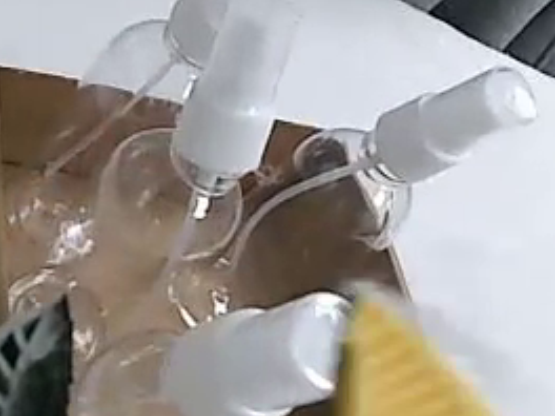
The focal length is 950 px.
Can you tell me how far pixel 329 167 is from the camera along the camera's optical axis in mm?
293

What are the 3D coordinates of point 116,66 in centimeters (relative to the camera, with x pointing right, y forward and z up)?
(-4.7, 27.4, 4.2)

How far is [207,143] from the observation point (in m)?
0.223

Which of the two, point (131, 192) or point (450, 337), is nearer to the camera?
point (131, 192)

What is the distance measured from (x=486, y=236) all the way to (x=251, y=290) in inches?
6.20

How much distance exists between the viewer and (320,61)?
1.497 feet

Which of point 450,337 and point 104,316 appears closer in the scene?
point 104,316

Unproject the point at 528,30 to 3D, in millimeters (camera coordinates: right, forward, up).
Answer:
(149, 585, 107)

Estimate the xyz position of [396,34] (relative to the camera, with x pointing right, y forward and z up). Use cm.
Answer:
(6.2, 50.1, 9.1)

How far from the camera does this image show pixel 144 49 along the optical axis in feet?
0.868

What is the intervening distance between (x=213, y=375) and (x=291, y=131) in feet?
0.543

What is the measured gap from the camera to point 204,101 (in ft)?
0.724

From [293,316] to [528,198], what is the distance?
34.4 centimetres

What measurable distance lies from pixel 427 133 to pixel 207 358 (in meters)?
0.102

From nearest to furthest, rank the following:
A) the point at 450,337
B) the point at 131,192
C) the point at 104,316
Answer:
the point at 131,192, the point at 104,316, the point at 450,337

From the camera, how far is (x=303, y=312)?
17.0cm

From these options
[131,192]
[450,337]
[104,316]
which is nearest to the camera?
[131,192]

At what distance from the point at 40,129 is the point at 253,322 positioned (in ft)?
0.513

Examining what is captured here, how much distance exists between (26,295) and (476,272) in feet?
0.719

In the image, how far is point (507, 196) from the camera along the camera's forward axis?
48.3cm

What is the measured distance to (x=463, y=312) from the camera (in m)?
0.420

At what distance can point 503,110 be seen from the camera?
24.6cm
